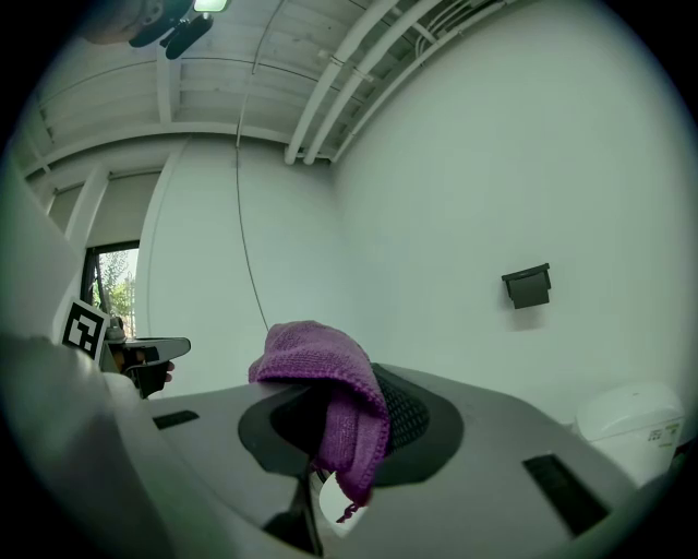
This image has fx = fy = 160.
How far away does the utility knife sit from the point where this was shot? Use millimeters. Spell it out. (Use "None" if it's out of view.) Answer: None
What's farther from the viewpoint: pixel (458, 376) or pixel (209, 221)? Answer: pixel (209, 221)
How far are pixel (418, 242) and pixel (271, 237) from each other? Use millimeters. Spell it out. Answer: nine hundred ninety-eight millimetres
